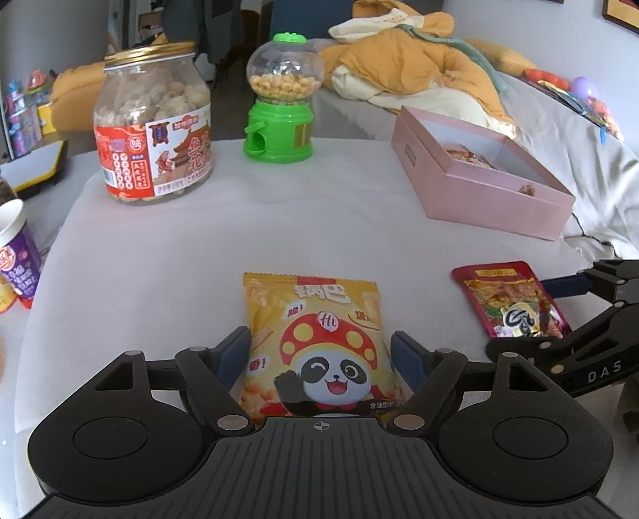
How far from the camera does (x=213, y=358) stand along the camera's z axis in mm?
94

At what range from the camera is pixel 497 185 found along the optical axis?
249 millimetres

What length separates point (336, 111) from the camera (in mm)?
919

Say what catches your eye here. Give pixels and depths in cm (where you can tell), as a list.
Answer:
- green candy dispenser (282,100): 28.3 cm
- peanut jar (154,124): 19.1 cm
- purple cup (18,256)
- yellow panda snack bag (316,343): 12.6 cm

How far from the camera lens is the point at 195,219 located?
0.23 m

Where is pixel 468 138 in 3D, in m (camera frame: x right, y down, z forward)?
(0.231, -0.195, 0.396)

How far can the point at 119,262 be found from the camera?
0.596 ft

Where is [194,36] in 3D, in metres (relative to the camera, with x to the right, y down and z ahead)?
(-0.493, -0.888, 0.841)

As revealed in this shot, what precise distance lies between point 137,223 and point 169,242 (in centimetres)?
4.4

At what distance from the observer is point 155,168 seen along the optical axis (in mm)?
215

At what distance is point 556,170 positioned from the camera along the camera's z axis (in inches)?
28.65

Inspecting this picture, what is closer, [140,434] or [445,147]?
[140,434]

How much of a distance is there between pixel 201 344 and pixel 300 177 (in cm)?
20.2

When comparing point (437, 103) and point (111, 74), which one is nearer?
point (111, 74)

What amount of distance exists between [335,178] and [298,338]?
8.50 inches

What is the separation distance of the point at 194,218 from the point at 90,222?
10.5 cm

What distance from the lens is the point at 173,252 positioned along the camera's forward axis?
0.649 feet

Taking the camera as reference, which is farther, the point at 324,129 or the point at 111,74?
the point at 324,129
